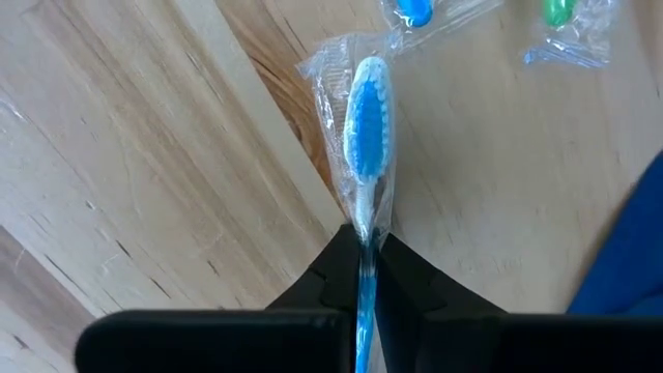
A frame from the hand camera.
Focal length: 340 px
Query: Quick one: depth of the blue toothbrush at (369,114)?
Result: The camera is 3.4 in from the blue toothbrush at (369,114).
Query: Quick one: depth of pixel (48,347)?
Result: The camera is 4.0 in from pixel (48,347).
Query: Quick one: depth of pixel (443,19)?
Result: The camera is 3.3 in from pixel (443,19).
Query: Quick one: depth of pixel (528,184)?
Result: The camera is 4.0 in from pixel (528,184).
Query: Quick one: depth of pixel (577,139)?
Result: The camera is 3.9 in from pixel (577,139).
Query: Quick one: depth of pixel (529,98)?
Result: The camera is 3.7 in from pixel (529,98).
